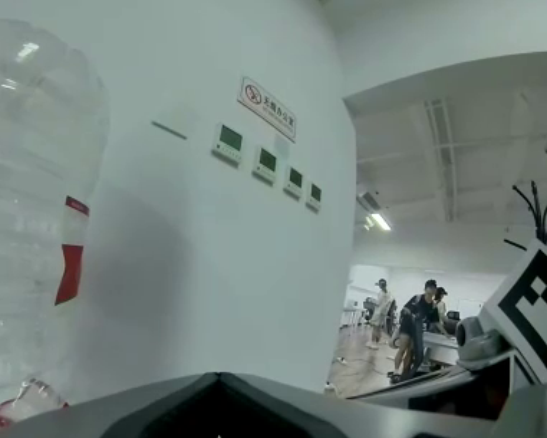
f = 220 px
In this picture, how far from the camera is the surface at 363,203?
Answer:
Depth: 4015 mm.
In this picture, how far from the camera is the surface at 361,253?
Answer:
Depth: 5004 mm.
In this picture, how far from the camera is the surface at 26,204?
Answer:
Depth: 94 mm.
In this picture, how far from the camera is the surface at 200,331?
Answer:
Depth: 410 mm.
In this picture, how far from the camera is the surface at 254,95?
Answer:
Depth: 631 mm.
